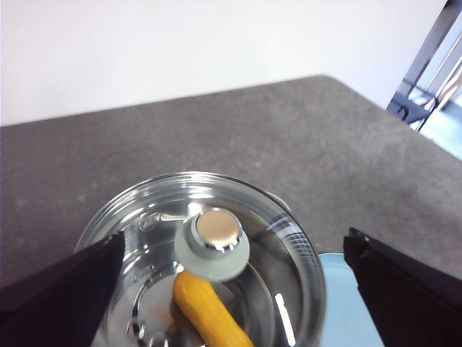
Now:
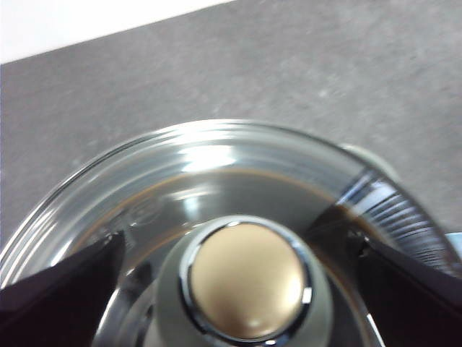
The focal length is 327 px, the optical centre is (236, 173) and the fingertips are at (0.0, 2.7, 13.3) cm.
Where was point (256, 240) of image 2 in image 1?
[222, 216]
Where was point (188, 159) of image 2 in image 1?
[185, 191]
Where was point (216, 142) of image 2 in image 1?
[200, 184]
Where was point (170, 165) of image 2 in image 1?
[176, 193]
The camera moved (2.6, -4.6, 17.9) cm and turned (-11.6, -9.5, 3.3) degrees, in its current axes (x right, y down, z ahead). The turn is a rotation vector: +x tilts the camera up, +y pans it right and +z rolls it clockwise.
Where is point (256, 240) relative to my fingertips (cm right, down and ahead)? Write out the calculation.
Same point in image 1: (222, 216)
Lens distortion: small
Without the rotation = (222, 216) rotated by (11.6, 9.5, -3.3) degrees = (277, 149)
Disparity in y = 149 - 240 = -91 px
Pixels from centre = 149 - 173 = -24 px
Depth = (focal length * move down - pixels from centre * move ahead) / disparity = (327 * (-4.6) - (-24) * 17.9) / (-91) = (-1504.2 - (-429.6)) / (-91) = -1074.6 / (-91) = 11.8 cm
Right of the camera = (x - centre x) * depth / focal length = (256 - 236) * 11.8 / 327 = 0.7 cm
Down from the camera = (y - centre y) * depth / focal length = (240 - 173) * 11.8 / 327 = 2.4 cm
From the fingertips = (right, down, depth) - fingertips = (0.7, 2.4, 11.8) - (0.0, 2.7, 13.3) = (0.7, -0.3, -1.5) cm
If I closed now, would that point be between the fingertips? yes
